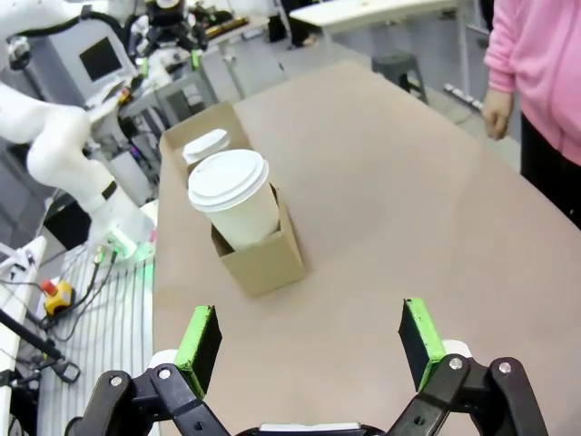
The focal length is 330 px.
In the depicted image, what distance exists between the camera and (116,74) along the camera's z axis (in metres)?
2.58

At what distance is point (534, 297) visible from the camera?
29.8 centimetres

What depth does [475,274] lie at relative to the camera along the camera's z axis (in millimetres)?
348

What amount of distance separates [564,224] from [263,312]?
0.42 m

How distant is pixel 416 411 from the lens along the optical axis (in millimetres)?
73

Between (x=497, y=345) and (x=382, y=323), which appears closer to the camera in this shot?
(x=497, y=345)

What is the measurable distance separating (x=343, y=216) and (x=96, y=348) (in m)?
0.63

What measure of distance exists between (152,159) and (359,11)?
1.72m

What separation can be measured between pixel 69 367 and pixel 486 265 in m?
0.83

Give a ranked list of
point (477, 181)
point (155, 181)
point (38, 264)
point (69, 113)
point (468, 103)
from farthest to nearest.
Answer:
point (155, 181), point (468, 103), point (38, 264), point (69, 113), point (477, 181)

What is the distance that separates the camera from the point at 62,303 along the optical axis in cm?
73.6

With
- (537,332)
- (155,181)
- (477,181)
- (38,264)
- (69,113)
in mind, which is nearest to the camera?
(537,332)

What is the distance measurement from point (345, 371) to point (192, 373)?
0.27m

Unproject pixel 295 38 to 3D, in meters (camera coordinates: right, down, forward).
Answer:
(0.062, -2.643, 4.175)

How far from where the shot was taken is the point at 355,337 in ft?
1.15

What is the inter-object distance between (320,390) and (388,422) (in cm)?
8.2

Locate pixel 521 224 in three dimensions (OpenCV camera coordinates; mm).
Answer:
(306, -1, 365)

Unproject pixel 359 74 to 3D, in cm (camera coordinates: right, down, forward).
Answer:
(18.2, -40.3, 81.2)

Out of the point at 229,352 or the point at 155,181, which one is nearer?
the point at 229,352

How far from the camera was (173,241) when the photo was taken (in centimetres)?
57.3

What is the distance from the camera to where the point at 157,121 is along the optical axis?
2.17 m

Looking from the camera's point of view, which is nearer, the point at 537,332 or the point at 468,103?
the point at 537,332

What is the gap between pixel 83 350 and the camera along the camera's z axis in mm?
649
